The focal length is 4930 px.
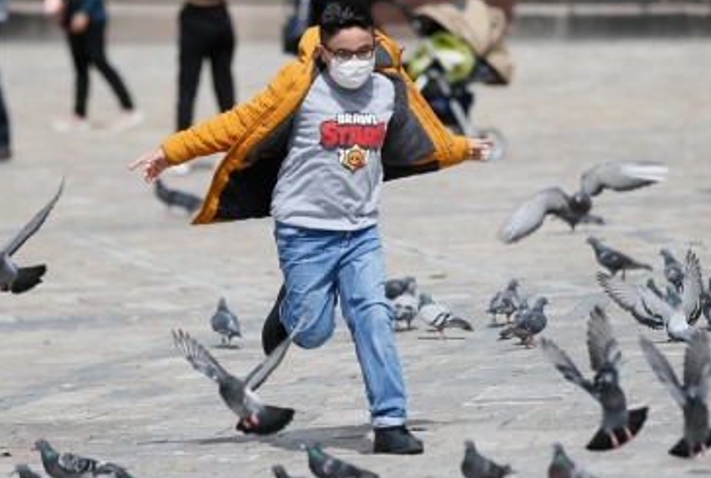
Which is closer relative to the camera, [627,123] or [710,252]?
[710,252]

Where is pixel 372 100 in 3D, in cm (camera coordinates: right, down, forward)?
(5, -45, 1588)

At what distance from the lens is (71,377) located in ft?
63.5

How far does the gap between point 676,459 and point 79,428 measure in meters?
3.09

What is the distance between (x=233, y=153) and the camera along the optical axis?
1592 cm

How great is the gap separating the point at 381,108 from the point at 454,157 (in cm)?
45

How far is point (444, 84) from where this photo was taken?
108 ft

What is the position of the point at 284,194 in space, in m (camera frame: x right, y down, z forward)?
(-0.23, -0.15, 15.96)

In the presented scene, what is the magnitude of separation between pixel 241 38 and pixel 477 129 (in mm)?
20444

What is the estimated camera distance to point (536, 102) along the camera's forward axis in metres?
40.0

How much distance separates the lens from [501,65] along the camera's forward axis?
109 feet

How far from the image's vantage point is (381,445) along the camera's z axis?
15.6 metres

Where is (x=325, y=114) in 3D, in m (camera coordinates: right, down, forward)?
(-0.10, -0.40, 15.77)

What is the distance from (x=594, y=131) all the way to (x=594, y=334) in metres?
20.2

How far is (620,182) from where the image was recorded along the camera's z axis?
74.9ft

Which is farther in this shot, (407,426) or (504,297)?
(504,297)

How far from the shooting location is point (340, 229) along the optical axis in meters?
15.9

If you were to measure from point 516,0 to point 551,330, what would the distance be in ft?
106

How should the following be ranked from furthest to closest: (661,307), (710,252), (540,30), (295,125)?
(540,30) → (710,252) → (661,307) → (295,125)

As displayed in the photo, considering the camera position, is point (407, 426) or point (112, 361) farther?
point (112, 361)

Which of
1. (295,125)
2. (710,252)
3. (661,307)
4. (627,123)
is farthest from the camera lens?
(627,123)

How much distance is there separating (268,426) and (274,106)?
42.5 inches

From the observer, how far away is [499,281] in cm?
2302
